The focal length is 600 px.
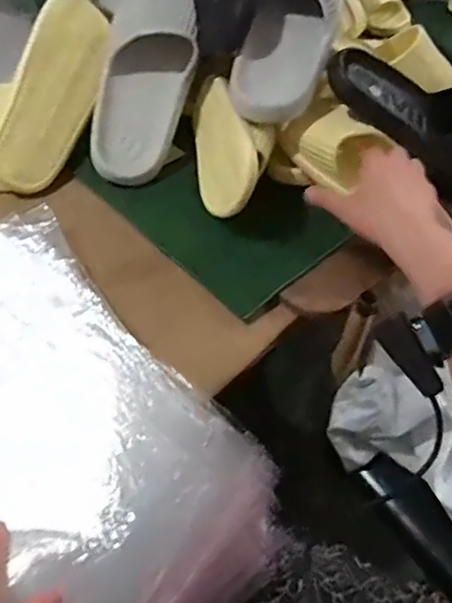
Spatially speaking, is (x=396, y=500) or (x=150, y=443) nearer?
(x=150, y=443)

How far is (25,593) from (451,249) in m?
0.394

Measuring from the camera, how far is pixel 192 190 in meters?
0.699

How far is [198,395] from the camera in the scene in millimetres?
547

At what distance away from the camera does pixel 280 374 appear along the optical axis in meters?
0.862

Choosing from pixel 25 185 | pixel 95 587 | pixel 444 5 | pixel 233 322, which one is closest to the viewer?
pixel 95 587

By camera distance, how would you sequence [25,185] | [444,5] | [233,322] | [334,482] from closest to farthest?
[233,322]
[25,185]
[334,482]
[444,5]

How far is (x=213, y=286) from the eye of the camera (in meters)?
0.635

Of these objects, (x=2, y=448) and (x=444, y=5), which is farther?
(x=444, y=5)

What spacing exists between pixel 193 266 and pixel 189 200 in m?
0.093

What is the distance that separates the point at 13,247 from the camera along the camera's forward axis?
59.9 cm

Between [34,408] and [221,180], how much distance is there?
291 mm

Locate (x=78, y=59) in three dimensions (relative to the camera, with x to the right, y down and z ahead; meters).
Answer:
(-0.191, -0.312, 0.753)

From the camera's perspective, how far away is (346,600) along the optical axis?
532 millimetres

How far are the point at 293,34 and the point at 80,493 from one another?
0.533 metres

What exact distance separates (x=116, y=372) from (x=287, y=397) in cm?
38.9

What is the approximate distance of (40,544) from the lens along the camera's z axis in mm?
456

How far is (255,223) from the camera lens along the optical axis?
0.672m

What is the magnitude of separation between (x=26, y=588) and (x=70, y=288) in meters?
0.249

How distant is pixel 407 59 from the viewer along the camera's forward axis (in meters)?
0.709

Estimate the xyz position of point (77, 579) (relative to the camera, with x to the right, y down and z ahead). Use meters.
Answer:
(-0.102, 0.189, 0.444)

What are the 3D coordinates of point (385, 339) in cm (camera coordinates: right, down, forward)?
(13.2, 3.1, 49.9)

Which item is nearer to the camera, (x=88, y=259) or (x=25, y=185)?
(x=88, y=259)
